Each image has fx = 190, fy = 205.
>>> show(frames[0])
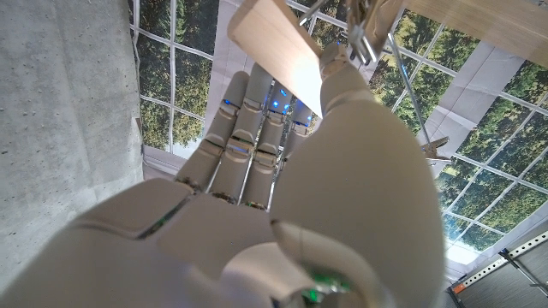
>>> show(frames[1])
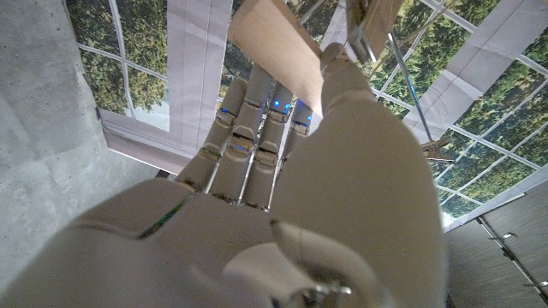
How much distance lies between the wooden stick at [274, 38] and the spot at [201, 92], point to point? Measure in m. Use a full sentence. The Euclidean distance from the wooden stick at [274, 38] to the spot at [201, 92] measures 0.575 metres.
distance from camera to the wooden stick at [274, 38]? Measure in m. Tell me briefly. The wooden stick at [274, 38] sits 0.097 metres from the camera.
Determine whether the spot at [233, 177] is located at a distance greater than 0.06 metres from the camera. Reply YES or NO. YES
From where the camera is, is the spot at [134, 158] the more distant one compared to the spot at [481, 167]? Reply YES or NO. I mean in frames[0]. YES
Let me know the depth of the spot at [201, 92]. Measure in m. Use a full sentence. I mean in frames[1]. The spot at [201, 92] has a depth from the camera of 0.601 metres.
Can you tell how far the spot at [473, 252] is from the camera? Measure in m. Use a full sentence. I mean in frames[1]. The range from the camera to the spot at [473, 252] is 1.583 metres.
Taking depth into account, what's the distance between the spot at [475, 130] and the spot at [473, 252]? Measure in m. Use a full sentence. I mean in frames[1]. Measured in 3D, the distance from the spot at [475, 130] to the spot at [473, 252] is 1.603 metres.
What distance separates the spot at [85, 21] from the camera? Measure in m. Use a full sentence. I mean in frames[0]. The camera's distance to the spot at [85, 21] comes out to 0.528 metres.
